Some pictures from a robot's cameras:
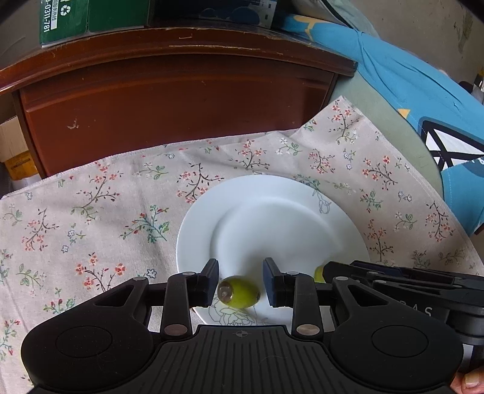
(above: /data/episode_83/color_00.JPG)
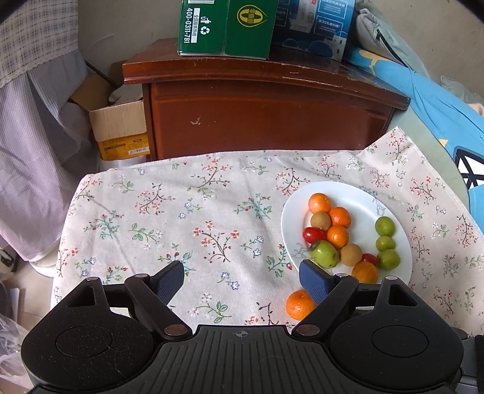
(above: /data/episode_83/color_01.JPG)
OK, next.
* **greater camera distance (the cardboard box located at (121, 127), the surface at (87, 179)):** the cardboard box located at (121, 127)
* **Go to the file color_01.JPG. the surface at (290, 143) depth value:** 377 mm
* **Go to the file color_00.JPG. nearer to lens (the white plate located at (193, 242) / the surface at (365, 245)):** the white plate located at (193, 242)
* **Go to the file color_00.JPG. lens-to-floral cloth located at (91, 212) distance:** 207 mm
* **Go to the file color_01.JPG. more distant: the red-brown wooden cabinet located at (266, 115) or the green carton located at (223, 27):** the red-brown wooden cabinet
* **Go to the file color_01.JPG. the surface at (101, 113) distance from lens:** 358 mm
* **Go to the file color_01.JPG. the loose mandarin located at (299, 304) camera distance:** 198 mm
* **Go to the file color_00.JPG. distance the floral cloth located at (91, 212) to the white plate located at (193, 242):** 124 mm
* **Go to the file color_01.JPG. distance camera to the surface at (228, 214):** 290 mm
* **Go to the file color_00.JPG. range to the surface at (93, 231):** 195 mm
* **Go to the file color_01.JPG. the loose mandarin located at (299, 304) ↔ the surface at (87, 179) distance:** 341 mm
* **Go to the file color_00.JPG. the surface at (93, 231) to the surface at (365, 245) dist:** 320 mm
